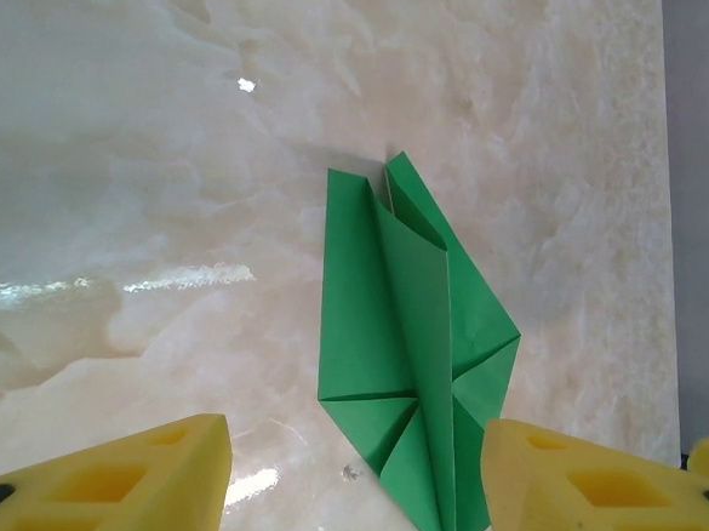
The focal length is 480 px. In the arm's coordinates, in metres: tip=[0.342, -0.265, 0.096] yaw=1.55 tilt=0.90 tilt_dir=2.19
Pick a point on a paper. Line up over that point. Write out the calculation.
Paper: pixel (418, 340)
Where the gripper would land: (174, 378)
Gap right in the image ≈ 0.099 m
Gap up in the image ≈ 0.006 m
Image right, in the arm's axes = (cos(yaw), sin(yaw)) = (cos(1.55), sin(1.55)) = (0.021, 1.000)
Image up, in the arm's axes = (-sin(yaw), cos(yaw)) = (-1.000, 0.021)
Move = gap right × image right + gap up × image up = 0.099 × (0.021, 1.000) + 0.006 × (-1.000, 0.021) = (-0.004, 0.099) m
Target = tip + move = (0.342, -0.265) + (-0.004, 0.099) = (0.338, -0.166) m
Length of the move = √((-0.004)² + 0.099²) = 0.099 m
Lined up before moving (within 0.02 m)? 0.099 ≥ 0.02, so no
